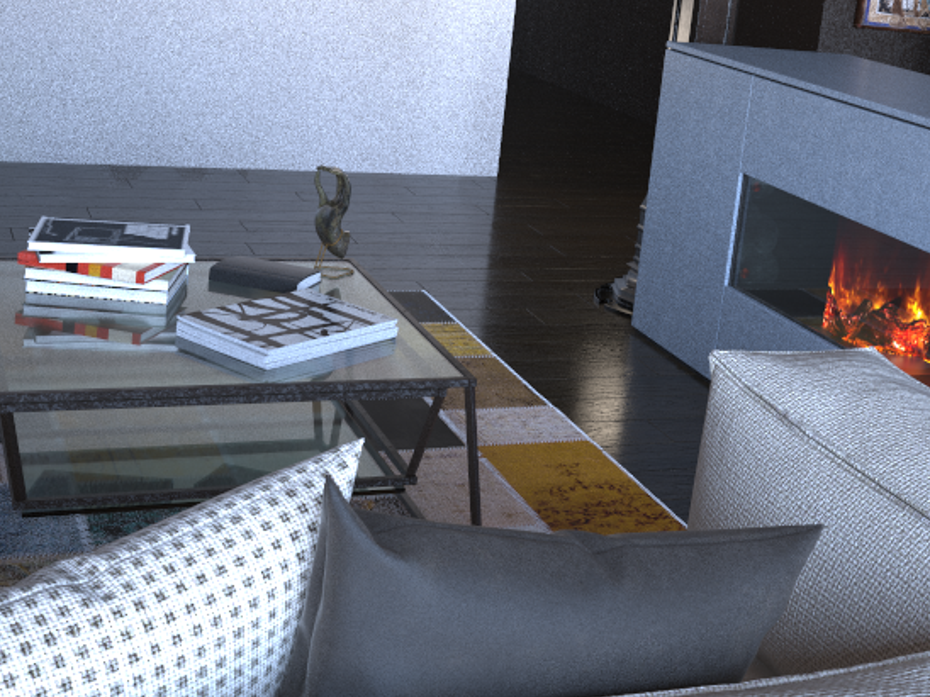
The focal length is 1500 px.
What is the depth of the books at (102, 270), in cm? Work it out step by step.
Opposite edges: (16, 258), (186, 269)
Physical size ≈ 30.9 cm
Apparent size = √((186 − 16)² + (269 − 258)²) = 170 px
Distance = focal length × physical size ÷ apparent size = 1500 × 30.9 ÷ 170 = 272.6 cm
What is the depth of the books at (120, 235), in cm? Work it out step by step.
Opposite edges: (30, 235), (189, 245)
Physical size ≈ 29.3 cm
Apparent size = √((189 − 30)² + (245 − 235)²) = 159 px
Distance = focal length × physical size ÷ apparent size = 1500 × 29.3 ÷ 159 = 276.4 cm
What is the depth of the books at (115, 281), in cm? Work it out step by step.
Opposite edges: (24, 277), (187, 277)
Physical size ≈ 29.8 cm
Apparent size = 187 − 24 = 163 px
Distance = focal length × physical size ÷ apparent size = 1500 × 29.8 ÷ 163 = 274.2 cm
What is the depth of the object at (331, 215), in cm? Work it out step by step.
Opposite edges: (332, 167), (334, 278)
Physical size ≈ 22.3 cm
Apparent size = √((334 − 332)² + (278 − 167)²) = 111 px
Distance = focal length × physical size ÷ apparent size = 1500 × 22.3 ÷ 111 = 301.4 cm
